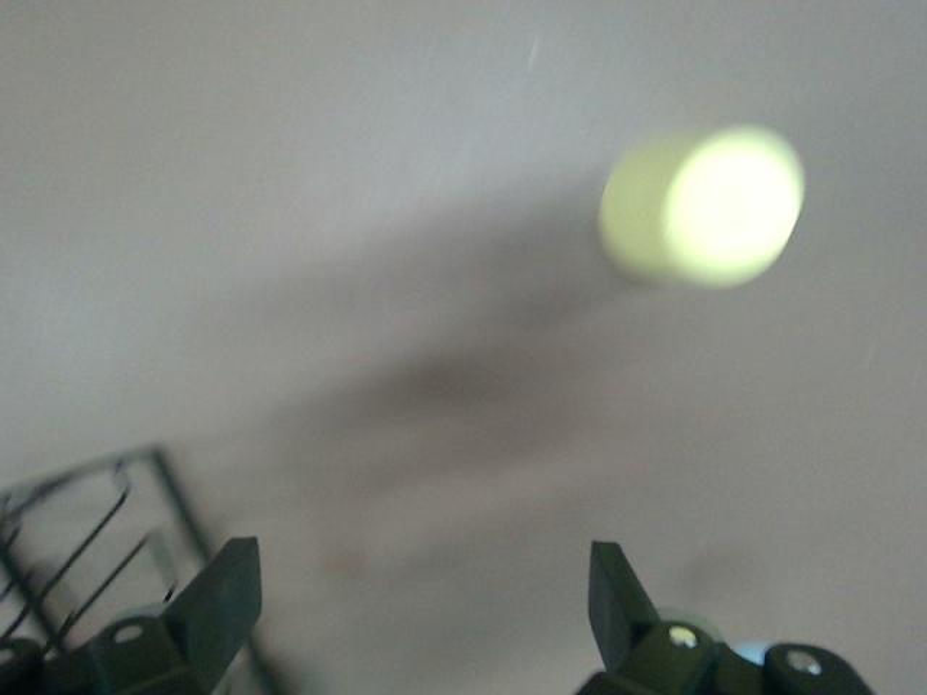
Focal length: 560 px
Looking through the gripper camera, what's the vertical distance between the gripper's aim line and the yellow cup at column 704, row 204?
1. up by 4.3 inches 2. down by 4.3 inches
1

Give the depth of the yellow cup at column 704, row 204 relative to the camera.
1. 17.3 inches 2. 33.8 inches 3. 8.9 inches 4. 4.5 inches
3

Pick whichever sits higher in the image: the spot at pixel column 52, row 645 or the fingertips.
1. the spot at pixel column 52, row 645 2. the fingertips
2

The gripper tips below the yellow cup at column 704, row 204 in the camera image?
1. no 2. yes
2

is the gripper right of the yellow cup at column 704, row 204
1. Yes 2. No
2

